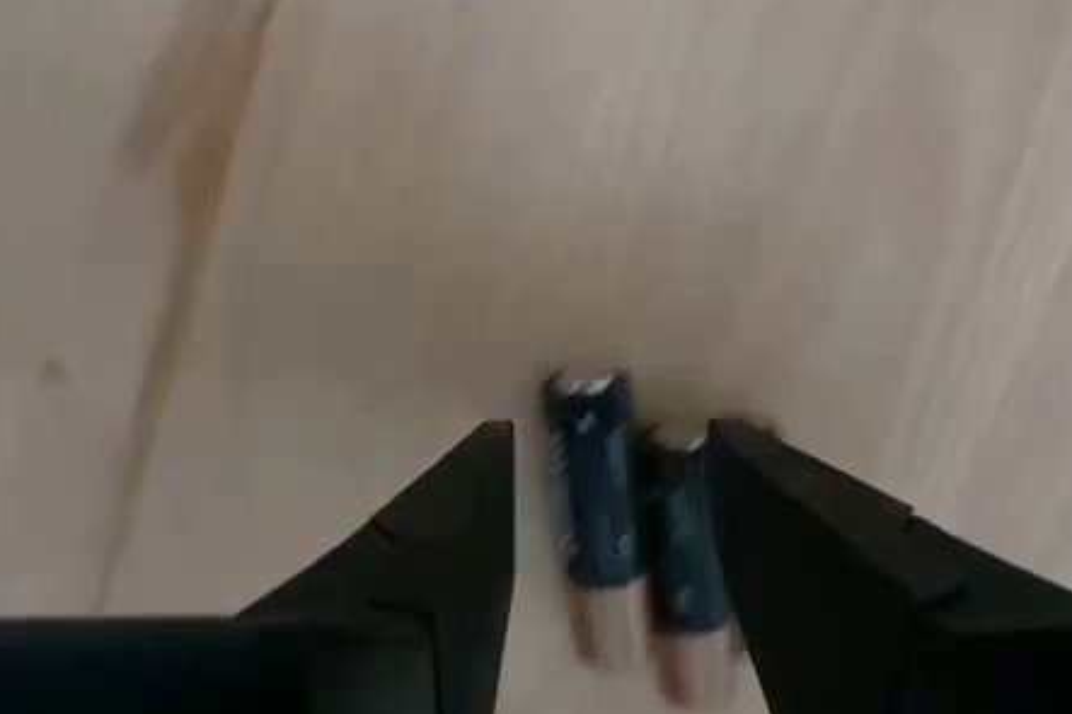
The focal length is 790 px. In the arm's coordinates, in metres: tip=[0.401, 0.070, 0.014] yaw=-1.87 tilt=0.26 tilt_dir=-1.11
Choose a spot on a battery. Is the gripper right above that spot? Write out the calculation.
Battery: pixel (586, 400)
Where the gripper would land: (594, 431)
Error right in the image ≈ -0.001 m
Error up in the image ≈ 0.005 m
Image right, in the arm's axes = (cos(yaw), sin(yaw)) = (cos(-1.87), sin(-1.87)) = (-0.295, -0.956)
Image up, in the arm's axes = (-sin(yaw), cos(yaw)) = (0.956, -0.295)
Move = error right × image right + error up × image up = -0.001 × (-0.295, -0.956) + 0.005 × (0.956, -0.295) = (0.005, -0.001) m
Goal = tip + move = (0.401, 0.070) + (0.005, -0.001) = (0.406, 0.069) m
Distance to move = √(0.005² + (-0.001)²) = 0.005 m
Lined up (within 0.02 m)? 0.005 < 0.02, so yes
